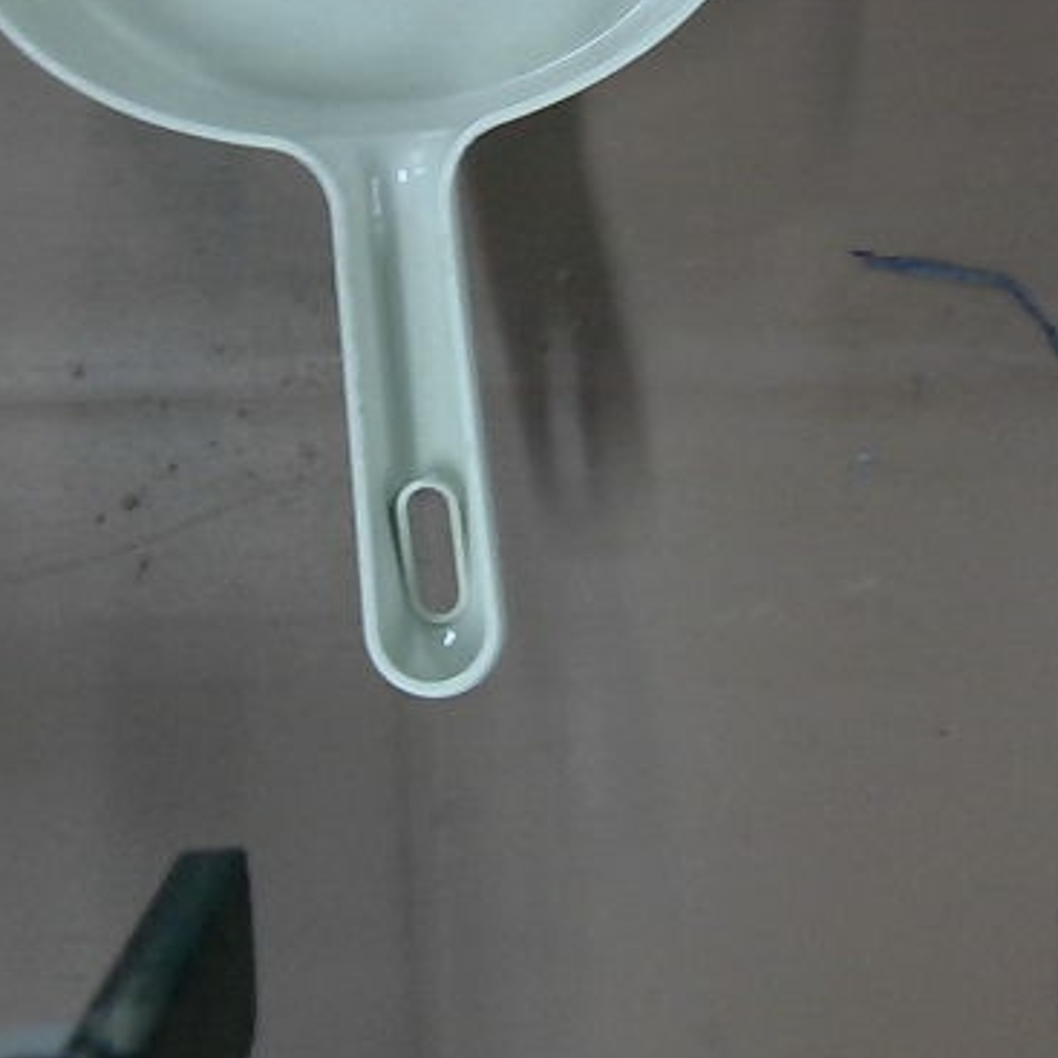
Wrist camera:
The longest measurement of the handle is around 5.2 inches.
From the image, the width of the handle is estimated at 1.2 inches.
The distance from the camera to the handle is 12.2 inches.
